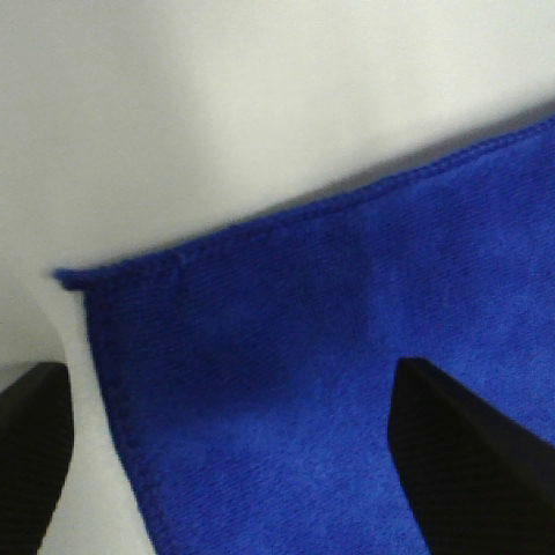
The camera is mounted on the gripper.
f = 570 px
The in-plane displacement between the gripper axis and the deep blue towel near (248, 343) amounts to 0.5 centimetres right and 0.4 centimetres up.
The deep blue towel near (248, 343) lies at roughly 13.5 centimetres from the camera.
